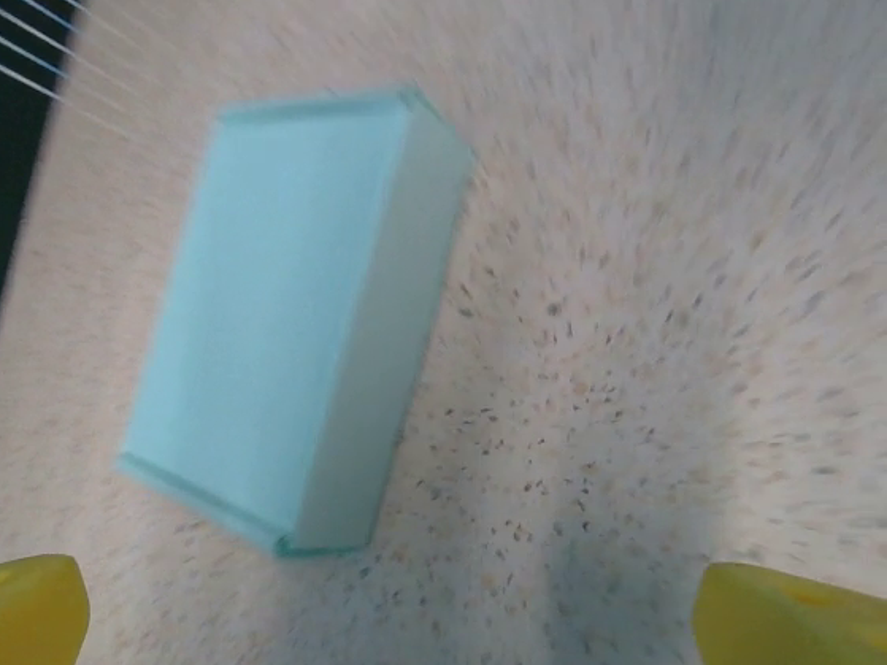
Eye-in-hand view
- Left or right: which way must the jaws travel to line up with the paper box near x=292, y=319?
(A) left
(B) right
- A
- What is the forward (approach-axis) distance from the jaw tips to the paper box near x=292, y=319?
(A) 241 millimeters
(B) 62 millimeters
(C) 122 millimeters
(D) 476 millimeters
- C
